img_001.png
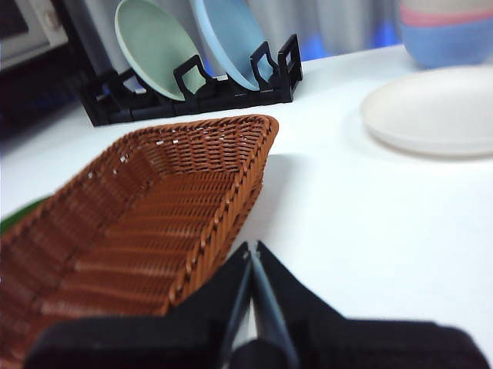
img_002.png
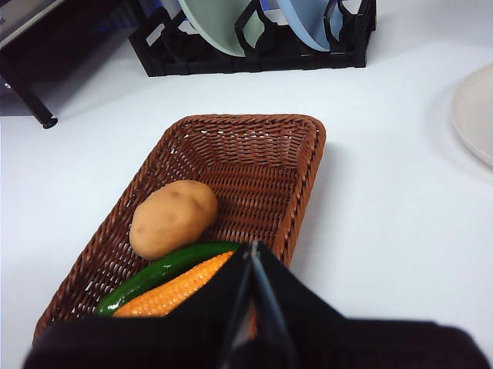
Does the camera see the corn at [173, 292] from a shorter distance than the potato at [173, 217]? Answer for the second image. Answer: yep
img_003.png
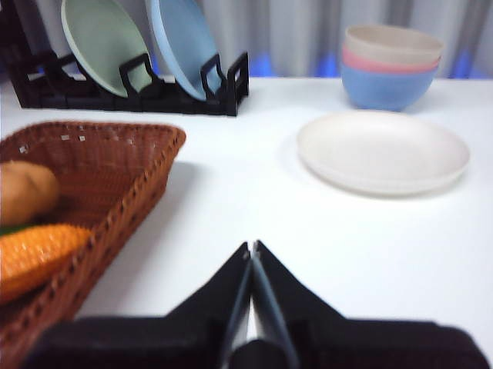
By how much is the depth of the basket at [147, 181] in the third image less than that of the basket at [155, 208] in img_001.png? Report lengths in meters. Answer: 0.078 m
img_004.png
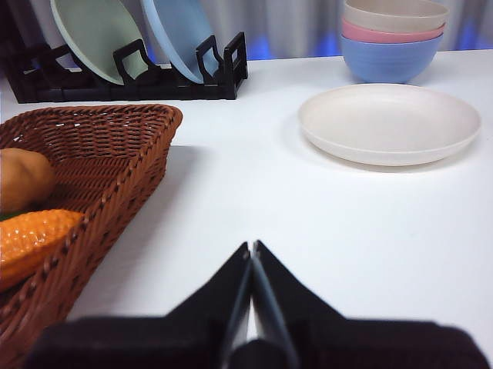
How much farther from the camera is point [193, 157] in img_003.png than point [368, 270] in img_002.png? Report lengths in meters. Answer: 0.165 m
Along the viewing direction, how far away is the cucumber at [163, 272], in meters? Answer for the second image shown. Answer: 0.322 m
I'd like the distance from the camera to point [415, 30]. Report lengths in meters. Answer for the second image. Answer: 0.572 m
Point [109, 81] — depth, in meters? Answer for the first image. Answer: 0.730 m
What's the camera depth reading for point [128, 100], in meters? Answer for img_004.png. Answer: 0.634 m
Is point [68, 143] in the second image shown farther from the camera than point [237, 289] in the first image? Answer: yep
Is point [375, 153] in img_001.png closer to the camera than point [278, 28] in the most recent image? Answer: yep
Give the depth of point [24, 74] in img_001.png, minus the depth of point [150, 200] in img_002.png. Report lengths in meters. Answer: 0.427 m
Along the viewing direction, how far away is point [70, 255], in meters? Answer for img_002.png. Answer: 0.436 m
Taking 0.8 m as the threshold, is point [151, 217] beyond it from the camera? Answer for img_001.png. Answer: nope
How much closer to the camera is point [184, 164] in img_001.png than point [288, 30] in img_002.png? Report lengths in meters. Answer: 0.217 m
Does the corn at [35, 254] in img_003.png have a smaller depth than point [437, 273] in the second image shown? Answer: yep
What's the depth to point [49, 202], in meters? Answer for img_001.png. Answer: 0.331 m
